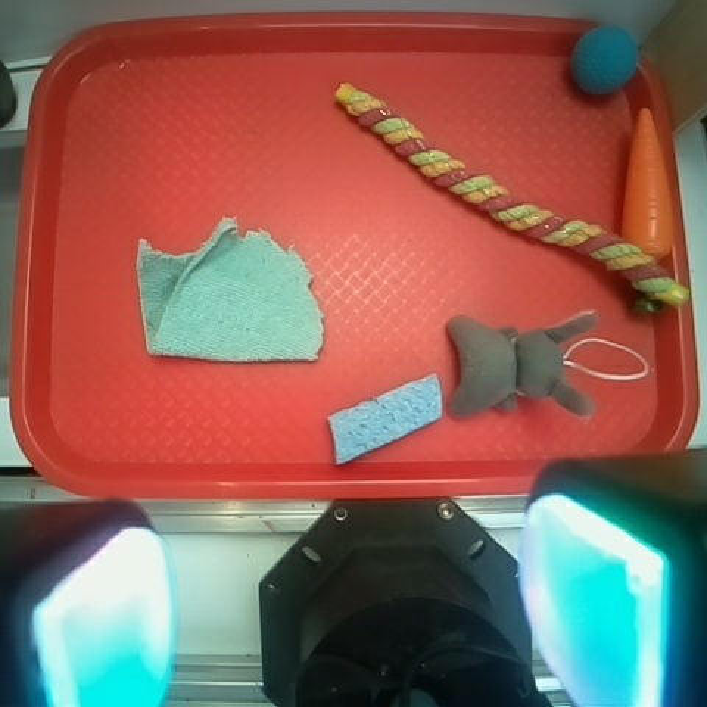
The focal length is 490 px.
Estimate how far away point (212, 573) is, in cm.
28.5
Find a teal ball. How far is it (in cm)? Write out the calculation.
Location: (606, 61)
Edge pixels: (572, 61), (638, 61)
Span in pixels = 638 - 572 = 66 px
Actual span ≈ 4.1 cm
Distance from the camera = focal length * actual span / span in pixels = 490 * 4.1 / 66 = 30.4 cm
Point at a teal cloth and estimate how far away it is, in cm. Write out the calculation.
Location: (231, 299)
Edge pixels: (139, 290), (311, 290)
Span in pixels = 311 - 139 = 172 px
Actual span ≈ 10.0 cm
Distance from the camera = focal length * actual span / span in pixels = 490 * 10.0 / 172 = 28.5 cm
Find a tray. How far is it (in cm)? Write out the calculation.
Location: (69, 427)
Edge pixels: (18, 256), (573, 256)
Span in pixels = 573 - 18 = 555 px
Actual span ≈ 34.4 cm
Distance from the camera = focal length * actual span / span in pixels = 490 * 34.4 / 555 = 30.4 cm
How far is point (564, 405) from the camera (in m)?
0.270
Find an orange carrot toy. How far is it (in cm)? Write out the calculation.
Location: (645, 183)
Edge pixels: (626, 184), (669, 184)
Span in pixels = 669 - 626 = 43 px
Actual span ≈ 2.6 cm
Distance from the camera = focal length * actual span / span in pixels = 490 * 2.6 / 43 = 29.6 cm
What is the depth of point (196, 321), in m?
0.281
